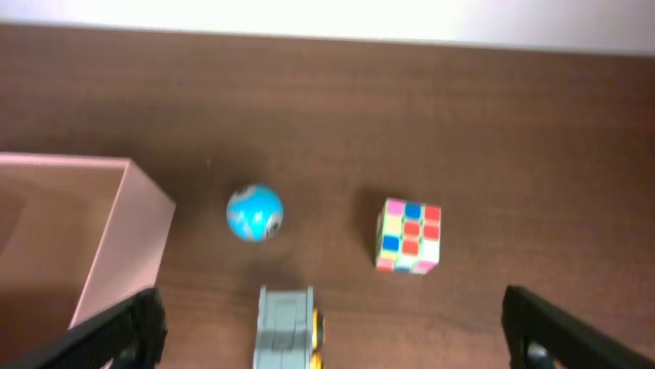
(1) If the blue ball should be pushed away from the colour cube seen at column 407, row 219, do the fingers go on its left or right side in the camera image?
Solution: right
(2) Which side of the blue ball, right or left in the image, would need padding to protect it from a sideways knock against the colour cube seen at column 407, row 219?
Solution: right
